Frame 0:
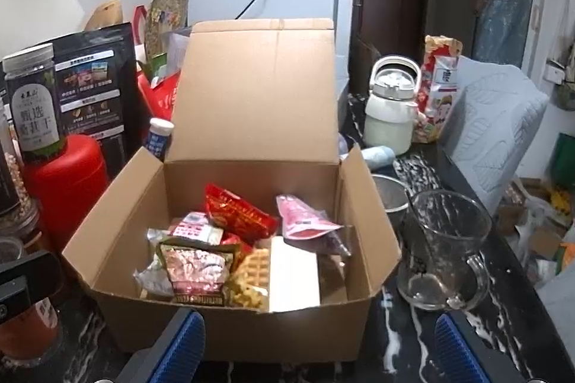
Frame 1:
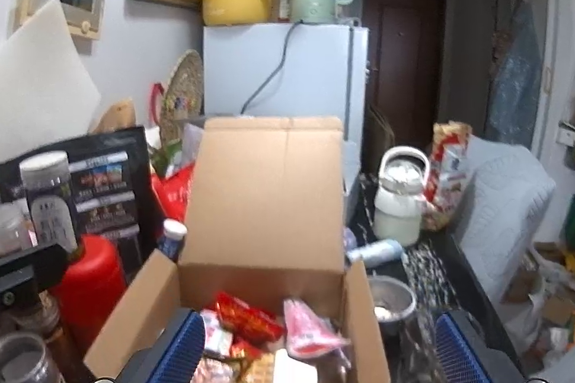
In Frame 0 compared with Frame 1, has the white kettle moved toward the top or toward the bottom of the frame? Toward the top
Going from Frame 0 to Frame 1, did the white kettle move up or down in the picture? Down
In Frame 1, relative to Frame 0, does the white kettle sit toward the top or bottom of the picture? Bottom
